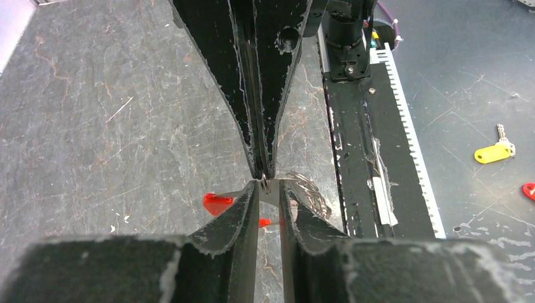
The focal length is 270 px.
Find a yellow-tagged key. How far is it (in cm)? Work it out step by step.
Pixel: (494, 153)
Edges: (475, 158), (509, 149)
Size in pixels = sqrt((509 - 475)^2 + (158 - 149)^2) = 35 px
True size ≈ 4.9 cm
Depth = focal length * true size / size in pixels = 270 * 4.9 / 35 = 37.8 cm
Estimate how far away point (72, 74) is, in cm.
58.1
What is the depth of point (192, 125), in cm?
48.5
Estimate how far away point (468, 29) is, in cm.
50.5
